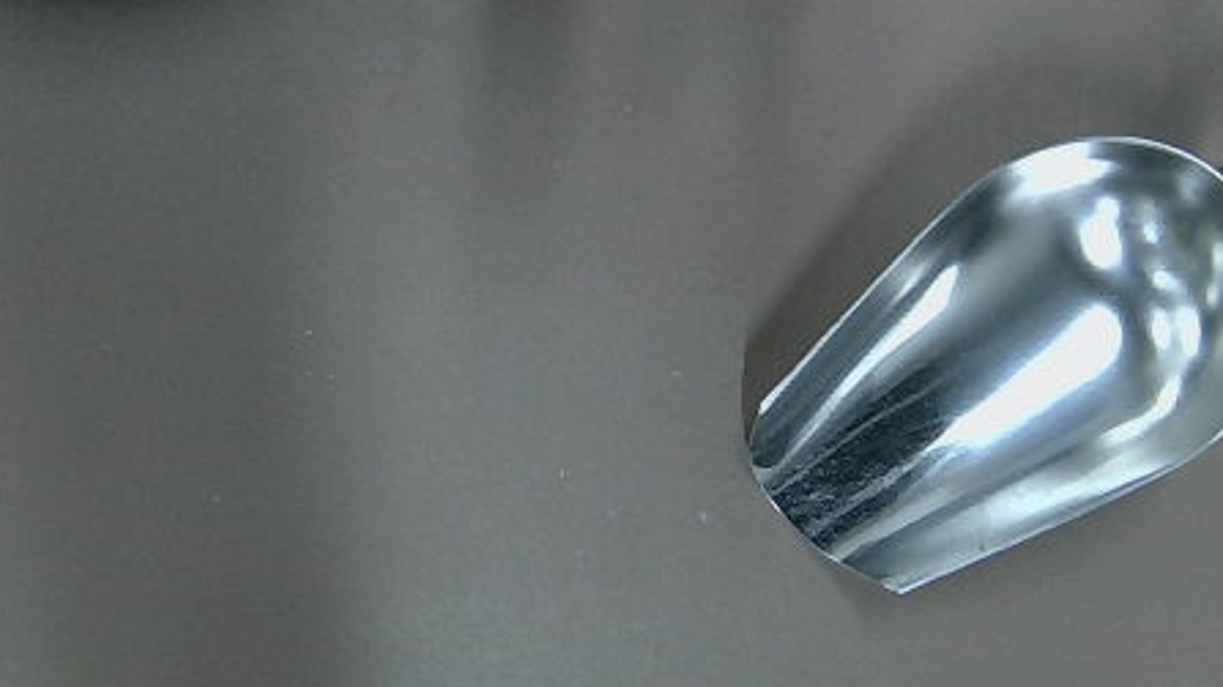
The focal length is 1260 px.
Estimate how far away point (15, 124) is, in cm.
34.9
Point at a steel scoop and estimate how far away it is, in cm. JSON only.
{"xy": [1035, 359], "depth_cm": 35.7}
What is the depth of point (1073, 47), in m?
0.373
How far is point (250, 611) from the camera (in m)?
0.367
